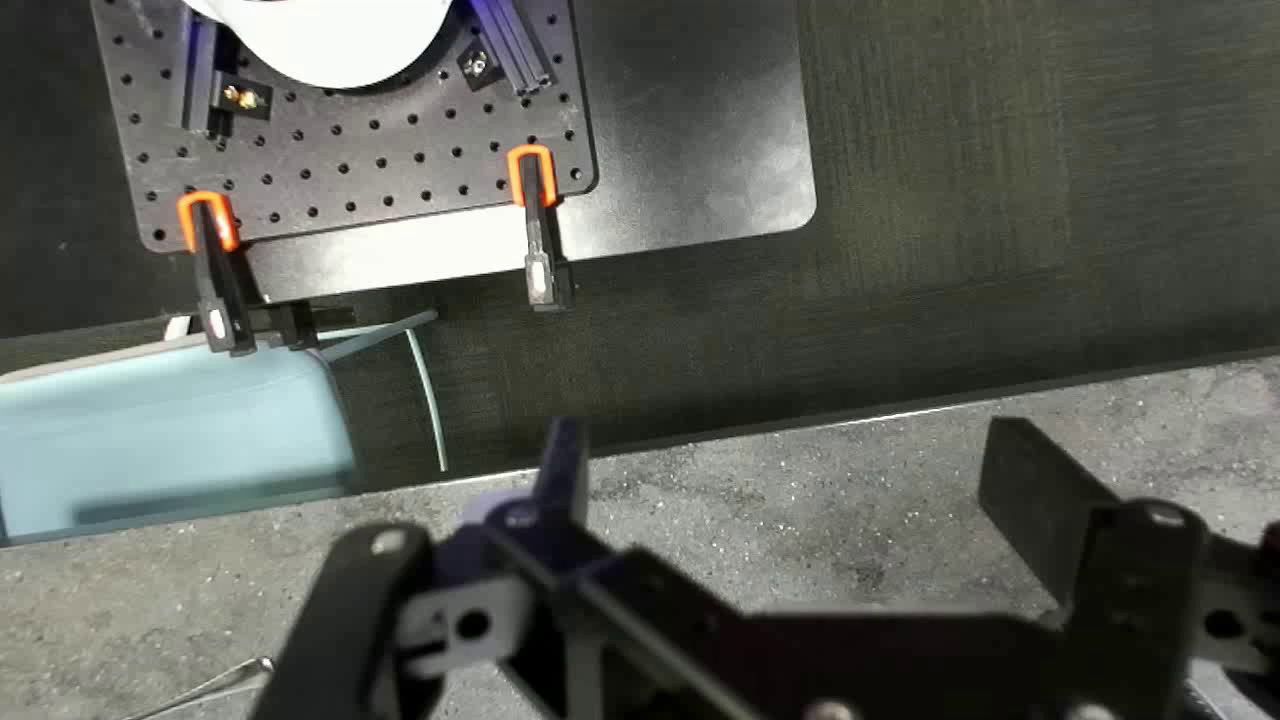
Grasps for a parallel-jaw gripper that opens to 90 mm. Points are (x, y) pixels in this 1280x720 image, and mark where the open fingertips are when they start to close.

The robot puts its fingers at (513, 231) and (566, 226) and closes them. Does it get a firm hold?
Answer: Yes

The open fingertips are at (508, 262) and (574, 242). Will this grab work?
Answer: Yes

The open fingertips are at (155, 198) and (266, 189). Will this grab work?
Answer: No

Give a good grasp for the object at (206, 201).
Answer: [[192, 280], [256, 268]]

